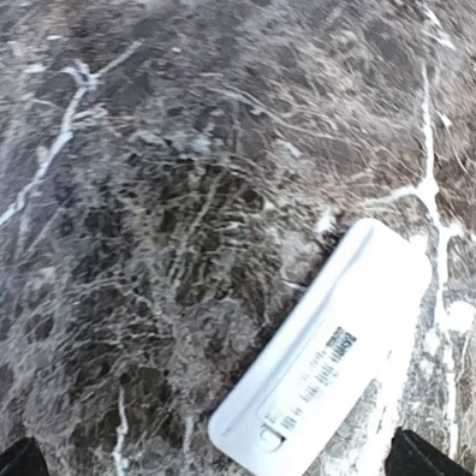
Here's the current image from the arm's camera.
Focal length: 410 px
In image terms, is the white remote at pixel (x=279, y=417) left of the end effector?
No
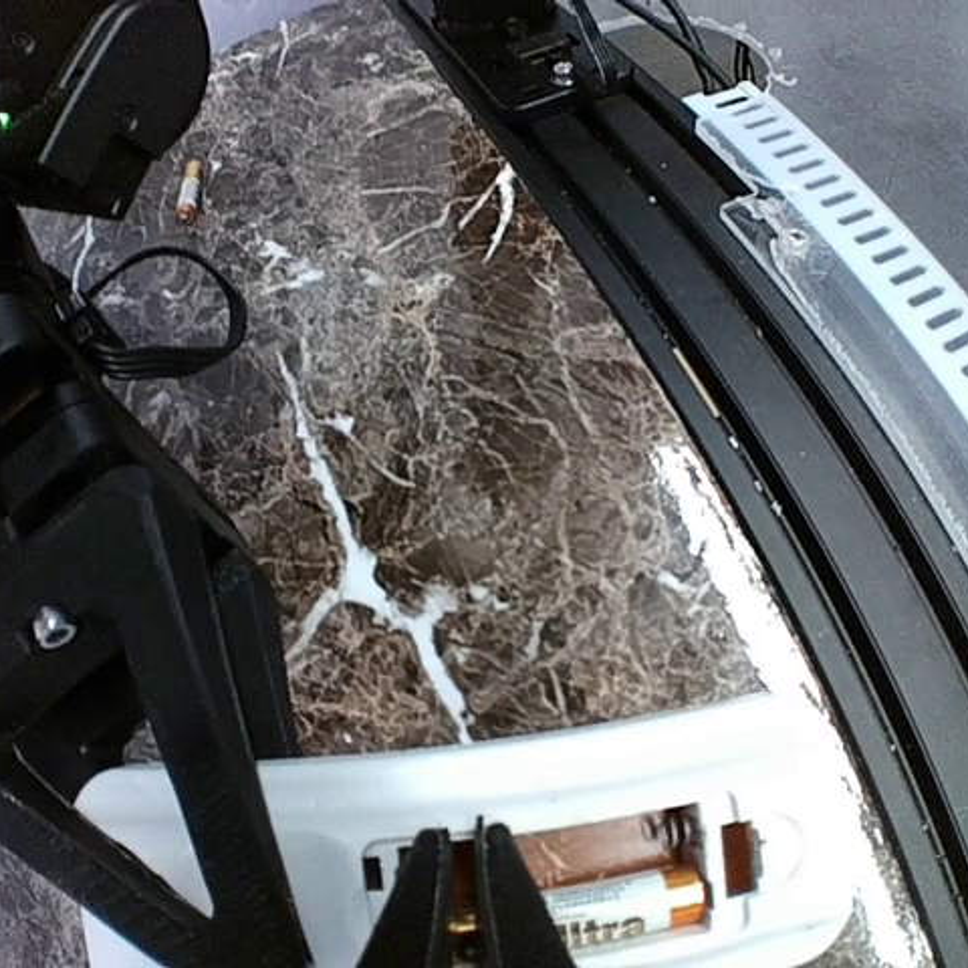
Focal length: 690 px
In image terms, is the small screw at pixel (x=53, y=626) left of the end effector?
Yes
